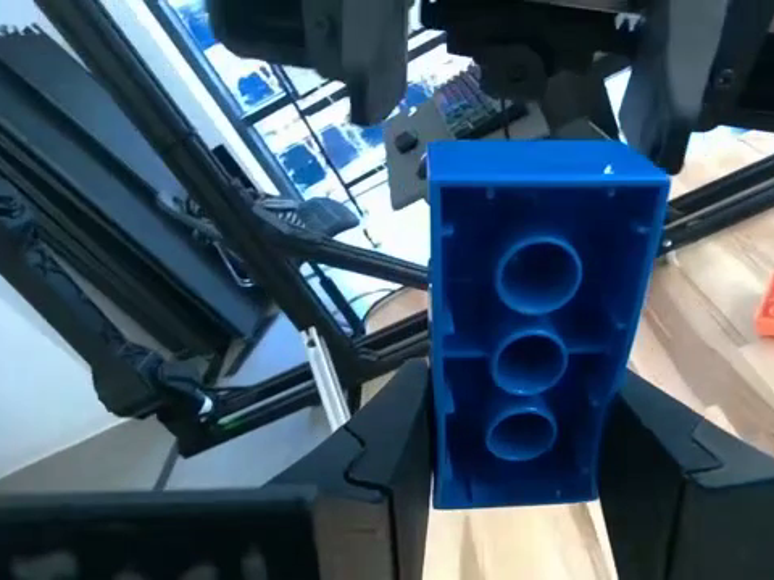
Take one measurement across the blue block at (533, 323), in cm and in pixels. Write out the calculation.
True size ≈ 3.1 cm
Opposite edges: (432, 325), (637, 321)
Apparent size = √((637 − 432)² + (325 − 321)²) = 205 px
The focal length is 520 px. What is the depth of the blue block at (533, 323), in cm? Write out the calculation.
Depth = focal length × true size / apparent size = 520 × 3.1 / 205 = 7.9 cm
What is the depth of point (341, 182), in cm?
360.5
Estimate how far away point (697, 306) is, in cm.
54.3
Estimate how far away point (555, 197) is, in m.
0.074
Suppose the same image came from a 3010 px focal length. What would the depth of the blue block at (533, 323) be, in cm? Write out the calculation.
Depth = focal length × true size / apparent size = 3010 × 3.1 / 205 = 45.5 cm
